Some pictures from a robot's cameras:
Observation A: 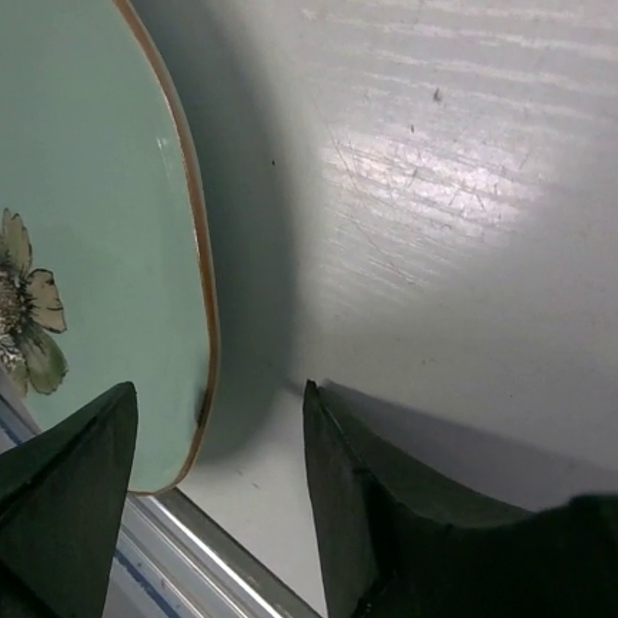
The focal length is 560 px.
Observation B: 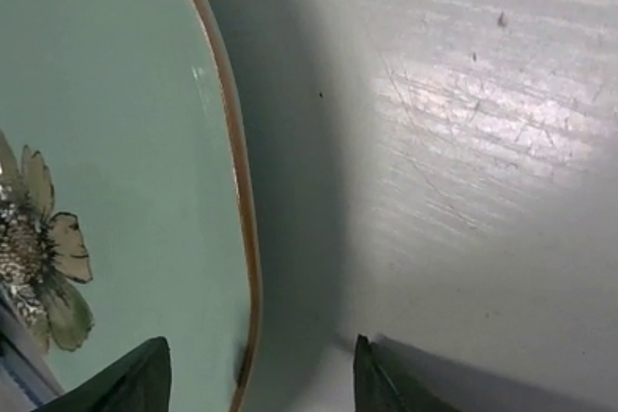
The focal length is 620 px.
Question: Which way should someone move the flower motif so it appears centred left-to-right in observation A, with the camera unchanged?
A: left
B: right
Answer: B

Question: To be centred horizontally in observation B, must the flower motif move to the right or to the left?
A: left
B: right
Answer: B

